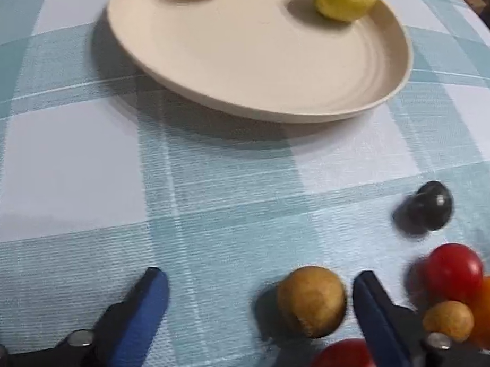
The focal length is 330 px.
(1) Looking at this image, is the brown round fruit at (x=311, y=302) too wide for a gripper whose fingers open to 10 millimeters? Return a boolean.
Solution: true
(2) Vertical direction only, in the image: which way is the cream plate at (x=269, y=79) from the brown round fruit at (x=311, y=302), up or down?
Solution: up
(3) Moving the brown round fruit at (x=311, y=302) so it sits at the cream plate at (x=269, y=79): farther from the camera, or closer to the camera?
Solution: farther
